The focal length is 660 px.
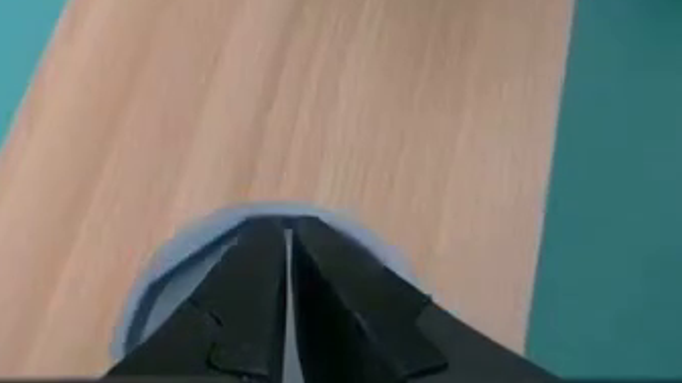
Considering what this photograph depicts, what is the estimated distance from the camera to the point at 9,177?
0.762 ft

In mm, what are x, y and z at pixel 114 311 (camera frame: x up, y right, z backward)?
(-40, -76, -216)

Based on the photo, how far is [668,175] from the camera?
378mm

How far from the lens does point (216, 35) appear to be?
250 millimetres

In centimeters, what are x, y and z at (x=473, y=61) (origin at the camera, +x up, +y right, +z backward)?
(4.6, 4.6, -24.1)

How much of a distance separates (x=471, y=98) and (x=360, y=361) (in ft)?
0.586

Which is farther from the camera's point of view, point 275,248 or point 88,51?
point 88,51

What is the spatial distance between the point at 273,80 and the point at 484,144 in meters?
0.077

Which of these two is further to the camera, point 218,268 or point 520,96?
point 520,96

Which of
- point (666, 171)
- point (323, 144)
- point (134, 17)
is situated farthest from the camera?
point (666, 171)

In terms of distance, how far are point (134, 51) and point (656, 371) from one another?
283 mm

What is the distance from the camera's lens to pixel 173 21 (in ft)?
0.830

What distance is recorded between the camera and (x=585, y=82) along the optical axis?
1.305ft

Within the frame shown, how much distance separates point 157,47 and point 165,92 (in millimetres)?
21

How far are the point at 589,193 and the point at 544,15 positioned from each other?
15.5cm

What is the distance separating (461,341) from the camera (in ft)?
0.228

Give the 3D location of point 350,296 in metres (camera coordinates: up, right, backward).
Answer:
(-0.012, 0.001, -0.078)

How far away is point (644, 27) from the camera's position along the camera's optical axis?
0.407 meters

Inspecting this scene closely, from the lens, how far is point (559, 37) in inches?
9.55

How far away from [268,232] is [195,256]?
0.426ft

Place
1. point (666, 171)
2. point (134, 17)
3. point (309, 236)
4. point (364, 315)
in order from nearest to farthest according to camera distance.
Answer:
point (364, 315) → point (309, 236) → point (134, 17) → point (666, 171)

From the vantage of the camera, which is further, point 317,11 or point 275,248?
point 317,11

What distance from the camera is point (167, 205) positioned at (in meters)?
0.227
